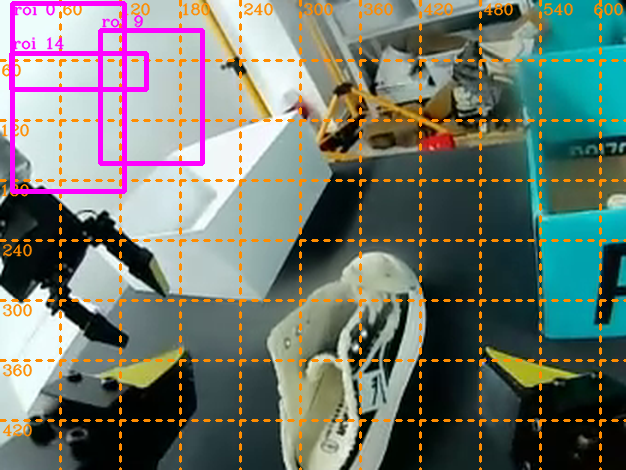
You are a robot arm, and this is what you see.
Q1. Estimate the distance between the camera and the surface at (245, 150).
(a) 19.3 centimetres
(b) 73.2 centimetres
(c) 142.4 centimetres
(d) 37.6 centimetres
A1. (b) 73.2 centimetres

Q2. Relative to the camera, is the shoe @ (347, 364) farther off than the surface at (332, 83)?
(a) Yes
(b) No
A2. (b) No

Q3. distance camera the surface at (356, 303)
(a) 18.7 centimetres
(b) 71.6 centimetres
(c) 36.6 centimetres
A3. (c) 36.6 centimetres

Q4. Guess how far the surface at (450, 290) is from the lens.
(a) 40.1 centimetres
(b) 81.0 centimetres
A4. (a) 40.1 centimetres

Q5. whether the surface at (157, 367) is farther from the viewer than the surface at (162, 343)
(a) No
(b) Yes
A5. (a) No

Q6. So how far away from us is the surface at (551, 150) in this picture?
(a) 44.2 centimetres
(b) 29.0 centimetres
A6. (a) 44.2 centimetres

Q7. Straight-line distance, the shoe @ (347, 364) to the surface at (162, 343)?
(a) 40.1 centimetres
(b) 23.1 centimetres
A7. (a) 40.1 centimetres

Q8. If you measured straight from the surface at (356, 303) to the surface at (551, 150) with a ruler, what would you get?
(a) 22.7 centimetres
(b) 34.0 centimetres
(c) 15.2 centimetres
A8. (b) 34.0 centimetres

